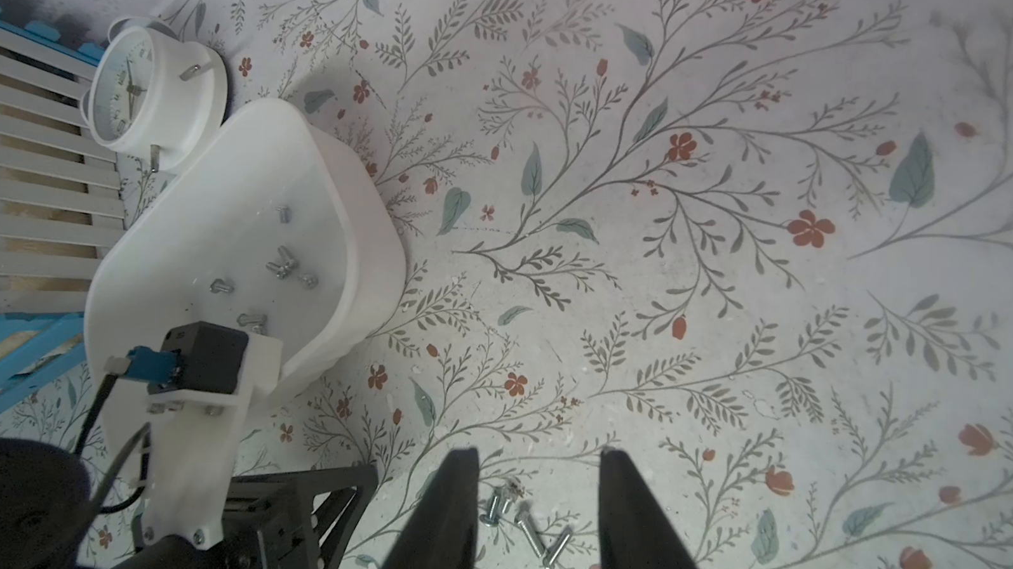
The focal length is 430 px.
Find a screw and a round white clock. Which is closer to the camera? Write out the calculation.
Screw: at (564, 536), depth ~ 23.8 cm
Round white clock: at (154, 103), depth ~ 33.9 cm
Compare the depths: 23.8 < 33.9
Closer: screw
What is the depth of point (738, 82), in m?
0.235
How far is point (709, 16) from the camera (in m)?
0.244
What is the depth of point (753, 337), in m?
0.218
